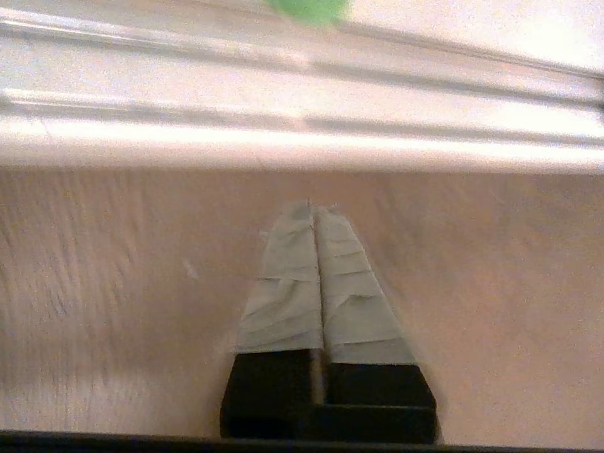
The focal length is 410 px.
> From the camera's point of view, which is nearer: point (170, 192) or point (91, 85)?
I'd say point (91, 85).
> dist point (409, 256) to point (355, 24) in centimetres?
My estimate is 29.8 centimetres.
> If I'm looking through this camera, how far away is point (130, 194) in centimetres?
The camera is 32.8 centimetres from point (130, 194).
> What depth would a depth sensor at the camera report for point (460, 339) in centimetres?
Point (460, 339) sits about 63.1 centimetres away.
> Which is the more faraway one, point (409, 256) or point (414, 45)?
Point (409, 256), it's more distant.
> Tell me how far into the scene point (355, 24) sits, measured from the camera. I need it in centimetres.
Around 31.6 centimetres.
